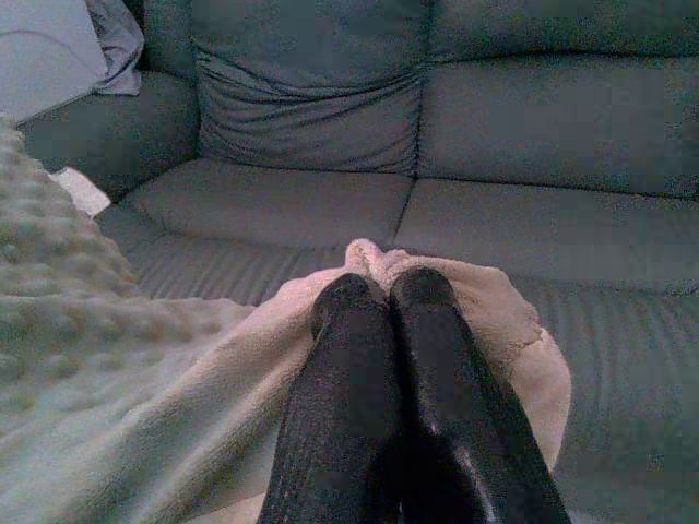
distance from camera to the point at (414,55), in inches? about 37.1 inches
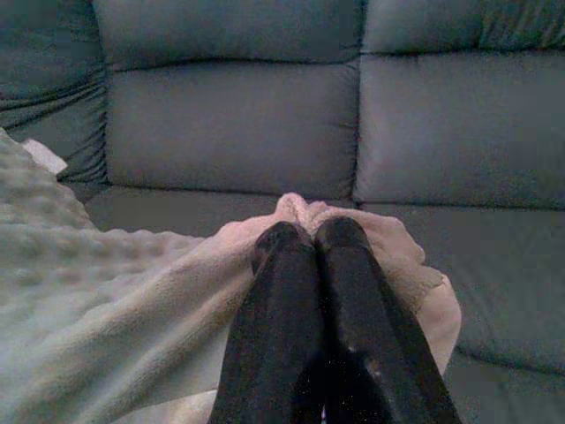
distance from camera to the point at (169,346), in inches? about 3.5 inches
